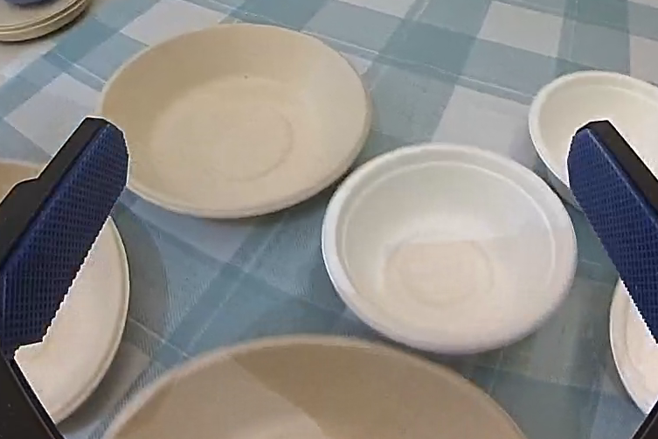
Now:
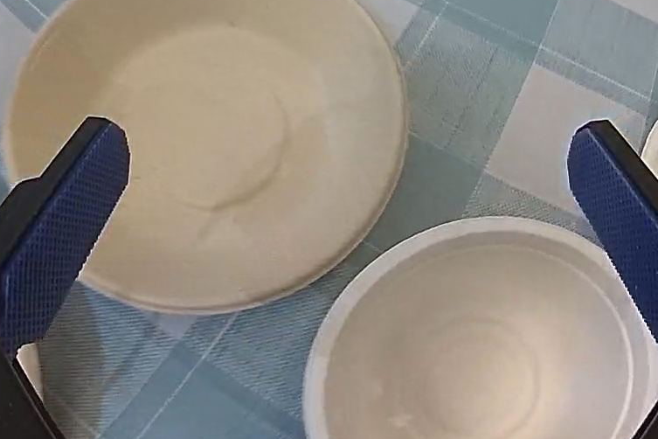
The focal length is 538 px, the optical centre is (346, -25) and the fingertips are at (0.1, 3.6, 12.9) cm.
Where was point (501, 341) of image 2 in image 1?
[459, 246]
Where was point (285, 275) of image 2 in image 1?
[299, 195]
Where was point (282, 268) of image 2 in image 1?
[296, 196]
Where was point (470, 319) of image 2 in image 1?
[433, 228]
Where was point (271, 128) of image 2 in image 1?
[276, 131]
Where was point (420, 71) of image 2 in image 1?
[377, 93]
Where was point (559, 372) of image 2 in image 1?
[505, 264]
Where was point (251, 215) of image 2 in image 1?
[270, 178]
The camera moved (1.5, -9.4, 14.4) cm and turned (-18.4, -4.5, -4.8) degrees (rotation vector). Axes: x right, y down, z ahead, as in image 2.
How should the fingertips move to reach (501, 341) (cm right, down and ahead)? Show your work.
In image 1: (459, 246)
Lens distortion: too large to triangulate
Depth ~ 19.3 cm
Right of the camera ~ 6.9 cm
Down from the camera ~ 16.4 cm
Offset = (right, down, depth) - fingertips = (6.9, 16.4, 19.3) - (0.1, 3.6, 12.9) = (6.8, 12.8, 6.4) cm
Would the fingertips close on that exact spot? no
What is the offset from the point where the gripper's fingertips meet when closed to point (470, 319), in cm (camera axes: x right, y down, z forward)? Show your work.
In image 1: (433, 228)
Lens distortion: too large to triangulate
Depth ~ 19.8 cm
Right of the camera ~ 5.5 cm
Down from the camera ~ 15.2 cm
Offset = (right, down, depth) - fingertips = (5.5, 15.2, 19.8) - (0.1, 3.6, 12.9) = (5.4, 11.6, 6.9) cm
Would the fingertips close on that exact spot? no
